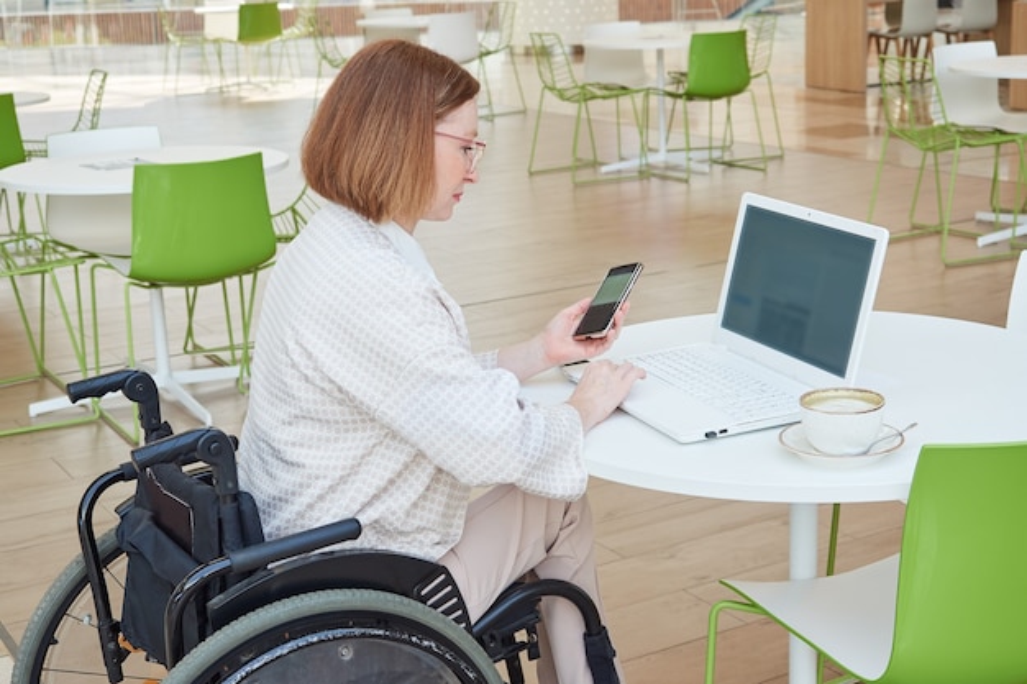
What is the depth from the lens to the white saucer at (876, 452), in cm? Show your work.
Edges: (778, 439), (905, 441)
True span across the view ≈ 15.4 cm
Span in the image = sqrt((905 - 778)^2 + (441 - 439)^2) = 127 px
Focal length ≈ 1500 px
Depth = focal length * true span / span in the image = 1500 * 15.4 / 127 = 181.9 cm
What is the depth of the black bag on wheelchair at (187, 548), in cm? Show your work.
Edges: (162, 464), (162, 663)
True span across the view ≈ 25.2 cm
Span in the image = 663 - 464 = 199 px
Depth = focal length * true span / span in the image = 1500 * 25.2 / 199 = 189.9 cm
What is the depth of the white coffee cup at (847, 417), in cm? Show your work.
Edges: (800, 420), (883, 420)
True span across the view ≈ 9.8 cm
Span in the image = 883 - 800 = 83 px
Depth = focal length * true span / span in the image = 1500 * 9.8 / 83 = 177.1 cm
